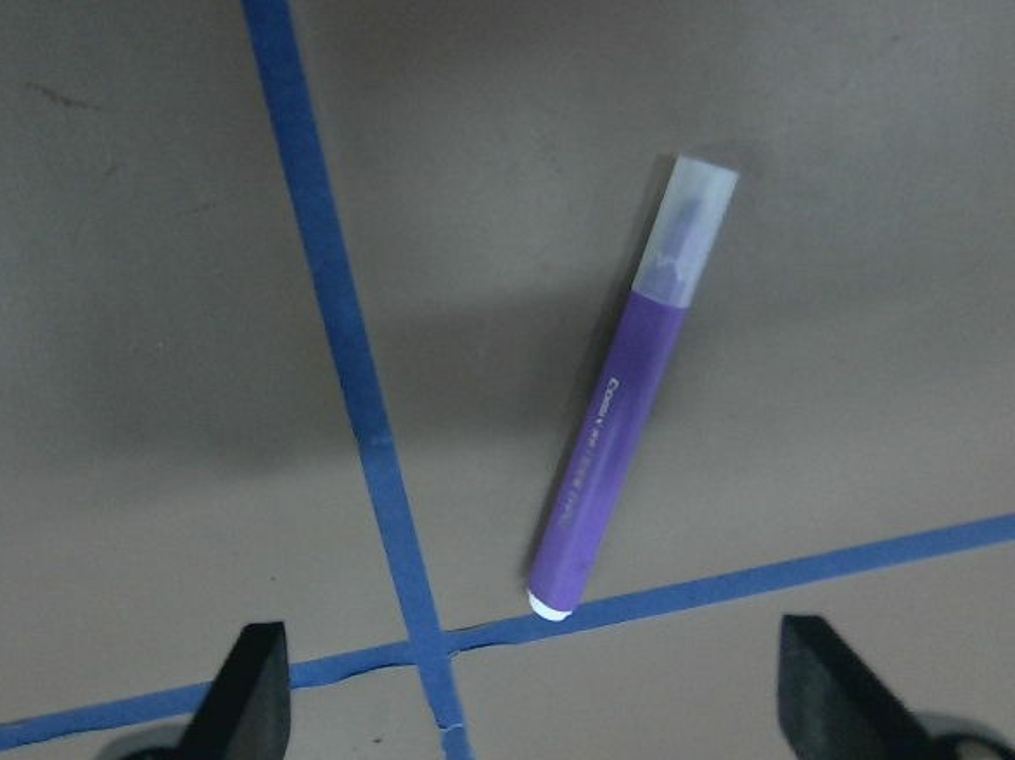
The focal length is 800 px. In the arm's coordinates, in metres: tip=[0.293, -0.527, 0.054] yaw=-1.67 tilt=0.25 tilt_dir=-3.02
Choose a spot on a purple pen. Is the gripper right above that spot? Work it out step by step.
Purple pen: at (697, 194)
Where the gripper would land: (498, 481)
Offset right in the picture ≈ 0.049 m
Offset up in the picture ≈ 0.077 m
Picture right, in the arm's axes = (cos(yaw), sin(yaw)) = (cos(-1.67), sin(-1.67)) = (-0.099, -0.995)
Picture up, in the arm's axes = (-sin(yaw), cos(yaw)) = (0.995, -0.099)
Move = offset right × picture right + offset up × picture up = 0.049 × (-0.099, -0.995) + 0.077 × (0.995, -0.099) = (0.072, -0.056) m
New position = tip + move = (0.293, -0.527) + (0.072, -0.056) = (0.365, -0.583) m
Distance to move = √(0.072² + (-0.056)²) = 0.091 m
Lined up (within 0.02 m)? 0.091 ≥ 0.02, so no
